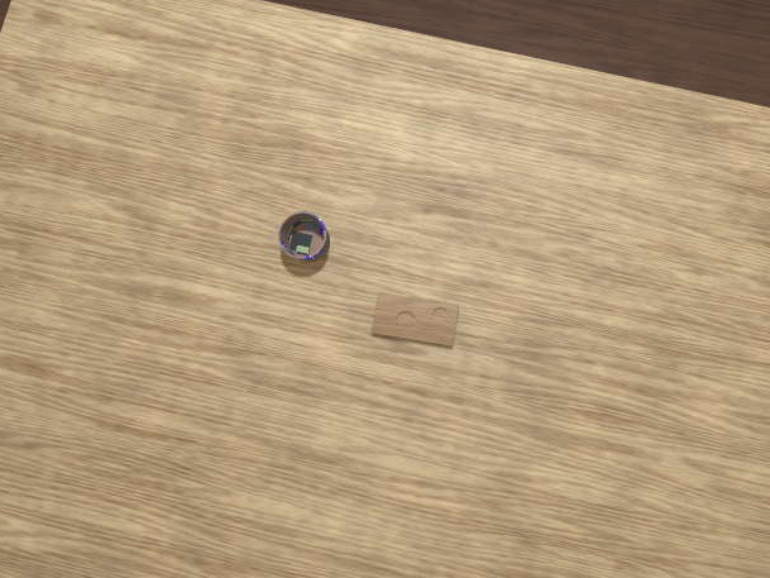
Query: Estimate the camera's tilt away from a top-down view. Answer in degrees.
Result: 9°
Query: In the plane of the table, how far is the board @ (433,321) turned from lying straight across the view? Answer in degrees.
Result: 10°
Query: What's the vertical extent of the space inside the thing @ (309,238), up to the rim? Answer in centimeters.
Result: 4 centimetres
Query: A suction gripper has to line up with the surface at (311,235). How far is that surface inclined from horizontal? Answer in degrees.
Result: 0°
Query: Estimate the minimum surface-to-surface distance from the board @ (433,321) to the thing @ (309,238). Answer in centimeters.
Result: 9 centimetres
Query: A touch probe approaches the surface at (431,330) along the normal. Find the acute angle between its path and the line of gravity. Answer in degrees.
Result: 0°
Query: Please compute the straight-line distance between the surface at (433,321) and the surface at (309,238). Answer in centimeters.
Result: 21 centimetres
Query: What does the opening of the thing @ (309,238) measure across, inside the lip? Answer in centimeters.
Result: 6 centimetres
